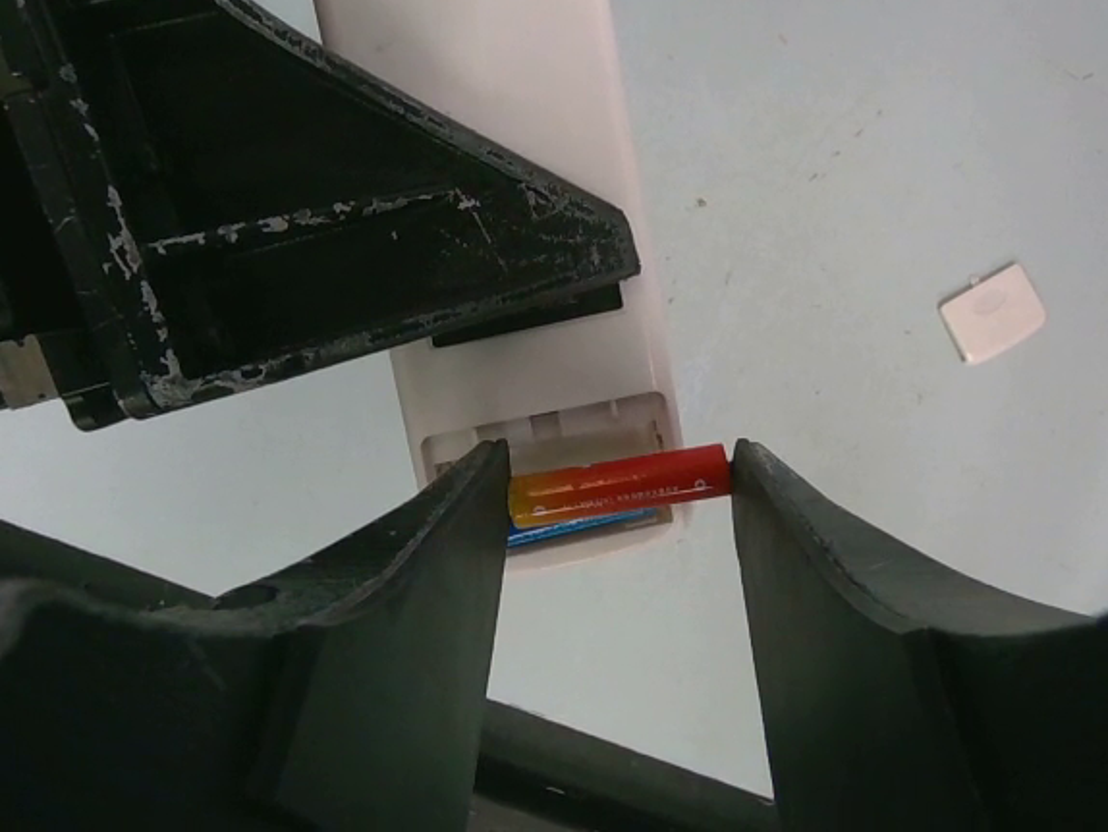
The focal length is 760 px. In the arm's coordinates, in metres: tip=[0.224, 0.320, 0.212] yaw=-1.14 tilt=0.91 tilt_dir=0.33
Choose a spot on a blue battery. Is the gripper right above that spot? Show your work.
Blue battery: at (576, 526)
Where the gripper would land: (620, 459)
Error right in the picture: about -0.009 m
Error up in the picture: about -0.015 m
Picture right, in the arm's axes = (cos(yaw), sin(yaw)) = (cos(-1.14), sin(-1.14)) = (0.418, -0.909)
Picture up, in the arm's axes = (-sin(yaw), cos(yaw)) = (0.909, 0.418)
Move = error right * picture right + error up * picture up = -0.009 * (0.418, -0.909) + (-0.015) * (0.909, 0.418) = (-0.017, 0.002) m
Goal = tip + move = (0.224, 0.320) + (-0.017, 0.002) = (0.207, 0.322) m
Distance to move = sqrt((-0.017)^2 + 0.002^2) = 0.017 m
Lined up (within 0.02 m)? 0.017 < 0.02, so yes
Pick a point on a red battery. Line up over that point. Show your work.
Red battery: at (618, 477)
Where the gripper would land: (620, 459)
Error right in the picture: about -0.001 m
Error up in the picture: about -0.003 m
Picture right, in the arm's axes = (cos(yaw), sin(yaw)) = (cos(-1.14), sin(-1.14)) = (0.418, -0.909)
Picture up, in the arm's axes = (-sin(yaw), cos(yaw)) = (0.909, 0.418)
Move = error right * picture right + error up * picture up = -0.001 * (0.418, -0.909) + (-0.003) * (0.909, 0.418) = (-0.003, 0.000) m
Goal = tip + move = (0.224, 0.320) + (-0.003, 0.000) = (0.221, 0.320) m
Distance to move = sqrt((-0.003)^2 + 0.000^2) = 0.003 m
Lined up before moving (within 0.02 m)? 0.003 < 0.02, so yes
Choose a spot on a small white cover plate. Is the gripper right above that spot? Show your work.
Small white cover plate: at (995, 311)
Where the gripper would land: (620, 459)
Error right in the picture: about 0.210 m
Error up in the picture: about 0.049 m
Picture right, in the arm's axes = (cos(yaw), sin(yaw)) = (cos(-1.14), sin(-1.14)) = (0.418, -0.909)
Picture up, in the arm's axes = (-sin(yaw), cos(yaw)) = (0.909, 0.418)
Move = error right * picture right + error up * picture up = 0.210 * (0.418, -0.909) + 0.049 * (0.909, 0.418) = (0.132, -0.170) m
Goal = tip + move = (0.224, 0.320) + (0.132, -0.170) = (0.356, 0.150) m
Distance to move = sqrt(0.132^2 + (-0.170)^2) = 0.215 m
Lined up (within 0.02 m)? 0.215 >= 0.02, so no
